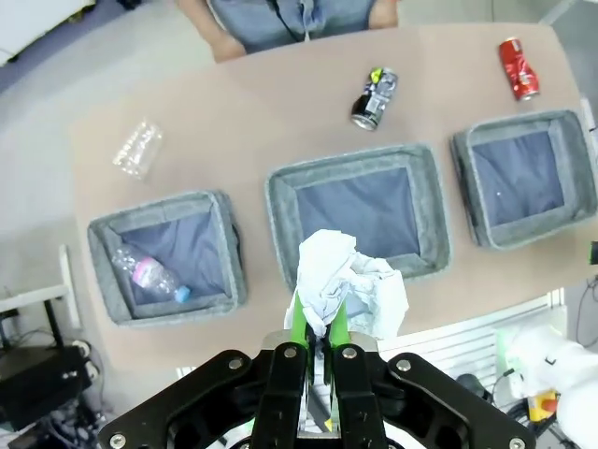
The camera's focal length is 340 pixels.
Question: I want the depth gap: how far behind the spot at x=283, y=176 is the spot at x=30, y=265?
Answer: Approx. 104.3 cm.

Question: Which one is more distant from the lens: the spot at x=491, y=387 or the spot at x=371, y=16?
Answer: The spot at x=491, y=387.

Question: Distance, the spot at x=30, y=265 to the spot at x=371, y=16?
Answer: Approx. 222.5 cm.

